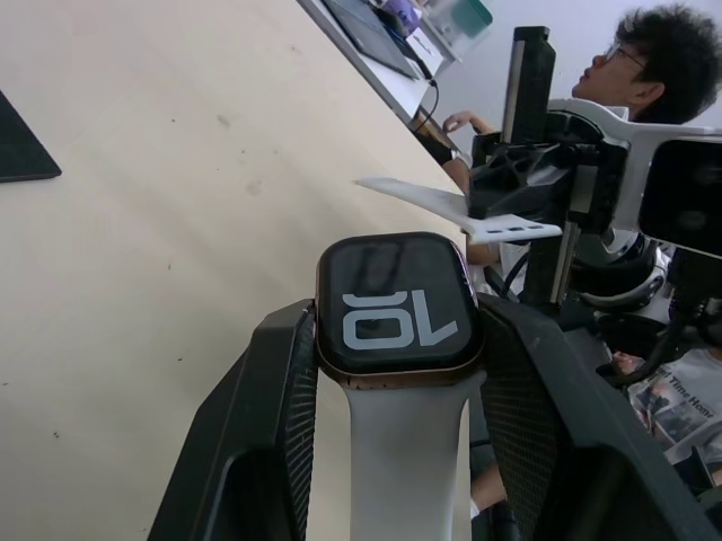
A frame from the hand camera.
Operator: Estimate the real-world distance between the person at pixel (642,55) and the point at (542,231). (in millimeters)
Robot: 1007 mm.
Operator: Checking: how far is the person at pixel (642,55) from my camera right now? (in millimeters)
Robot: 884 mm.
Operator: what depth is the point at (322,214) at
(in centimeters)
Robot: 28.8 cm.
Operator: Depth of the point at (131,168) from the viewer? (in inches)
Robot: 7.4 in.
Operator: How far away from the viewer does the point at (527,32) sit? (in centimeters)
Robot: 17.4 cm.
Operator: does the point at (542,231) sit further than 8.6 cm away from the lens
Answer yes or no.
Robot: Yes.
